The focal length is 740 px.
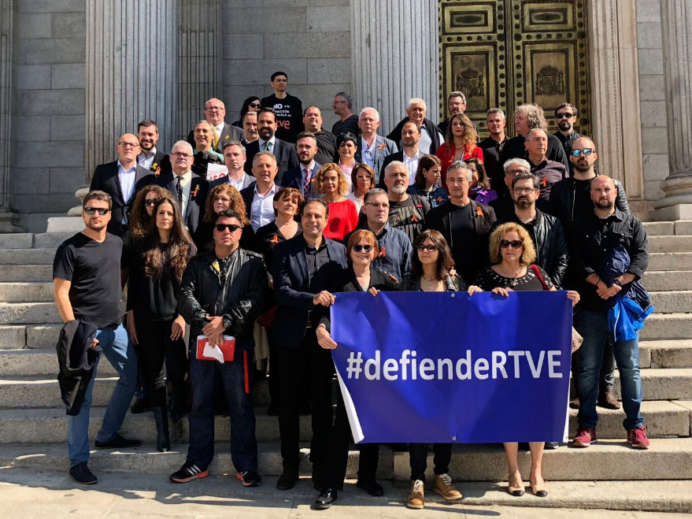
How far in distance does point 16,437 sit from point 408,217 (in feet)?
12.9

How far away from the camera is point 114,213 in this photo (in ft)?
25.0

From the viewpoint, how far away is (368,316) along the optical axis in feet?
18.2

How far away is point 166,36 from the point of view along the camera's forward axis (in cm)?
1077

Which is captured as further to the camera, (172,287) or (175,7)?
(175,7)

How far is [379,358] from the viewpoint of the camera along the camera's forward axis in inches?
219

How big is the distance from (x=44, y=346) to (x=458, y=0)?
9822mm

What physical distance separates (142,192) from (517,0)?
9.76m

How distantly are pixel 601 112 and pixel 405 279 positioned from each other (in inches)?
343

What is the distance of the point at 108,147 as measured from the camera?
10.4m

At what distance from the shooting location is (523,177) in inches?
238

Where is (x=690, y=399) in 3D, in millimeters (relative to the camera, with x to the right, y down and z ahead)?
(3062, 1244, 6478)

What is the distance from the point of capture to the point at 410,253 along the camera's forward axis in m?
6.02

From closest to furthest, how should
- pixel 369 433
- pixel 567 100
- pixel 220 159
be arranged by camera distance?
pixel 369 433 < pixel 220 159 < pixel 567 100

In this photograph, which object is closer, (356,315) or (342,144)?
(356,315)

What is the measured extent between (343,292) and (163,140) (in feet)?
20.1

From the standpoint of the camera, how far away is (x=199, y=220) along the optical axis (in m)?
7.23

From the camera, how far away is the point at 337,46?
44.4ft

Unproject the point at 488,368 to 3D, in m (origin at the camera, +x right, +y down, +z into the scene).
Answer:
(1.07, 0.82, 5.51)

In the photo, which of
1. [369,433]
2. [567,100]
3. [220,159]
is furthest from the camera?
[567,100]

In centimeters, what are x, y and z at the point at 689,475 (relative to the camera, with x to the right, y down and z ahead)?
(265, 167, 564)

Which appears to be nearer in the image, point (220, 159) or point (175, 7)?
point (220, 159)

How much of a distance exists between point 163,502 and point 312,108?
17.0 feet
